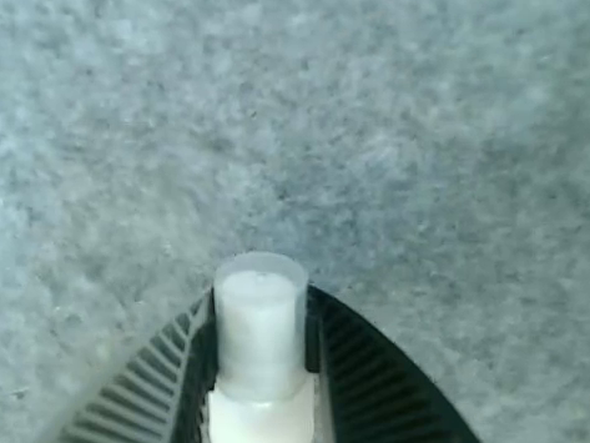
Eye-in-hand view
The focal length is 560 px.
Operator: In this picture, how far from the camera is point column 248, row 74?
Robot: Point column 248, row 74 sits about 11.4 cm away.
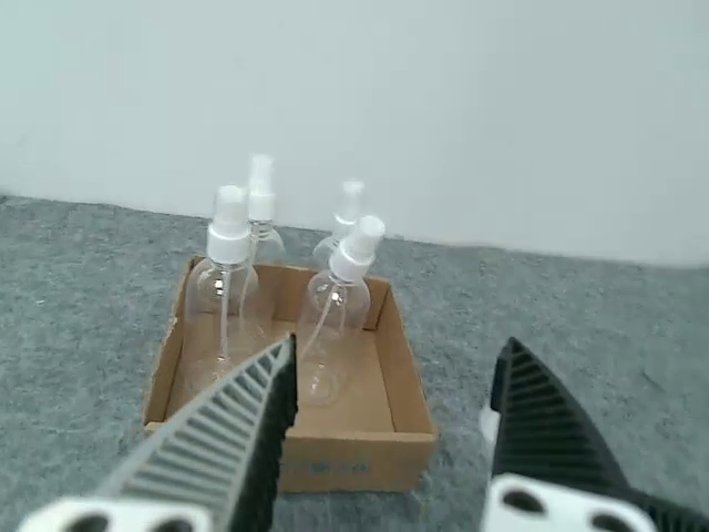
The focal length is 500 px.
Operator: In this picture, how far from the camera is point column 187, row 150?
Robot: Point column 187, row 150 sits about 47.8 cm away.
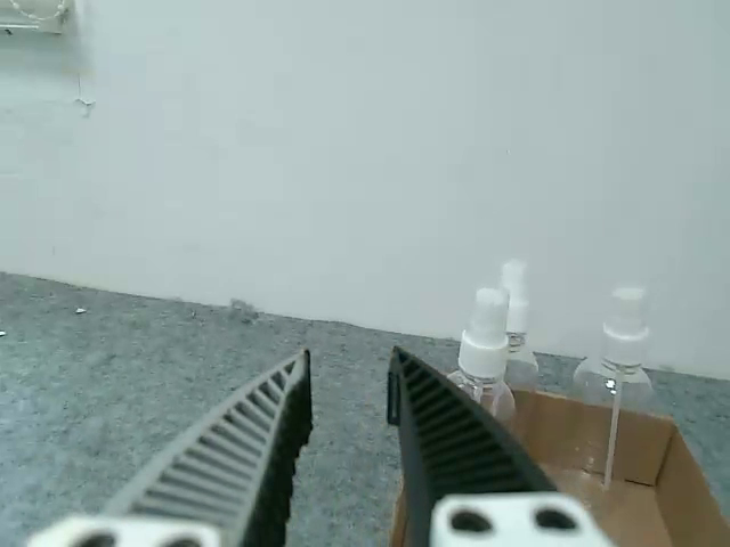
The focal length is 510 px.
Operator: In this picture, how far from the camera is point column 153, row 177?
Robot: Point column 153, row 177 sits about 49.7 cm away.
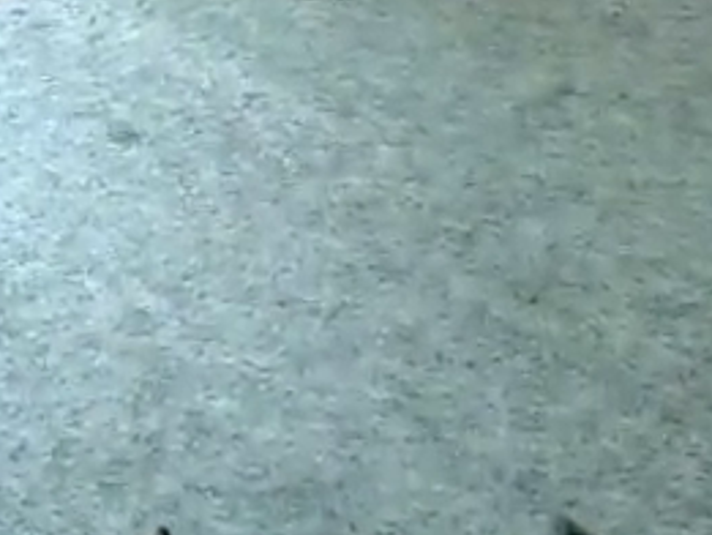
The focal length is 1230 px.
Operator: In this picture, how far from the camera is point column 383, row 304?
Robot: Point column 383, row 304 sits about 35.0 cm away.
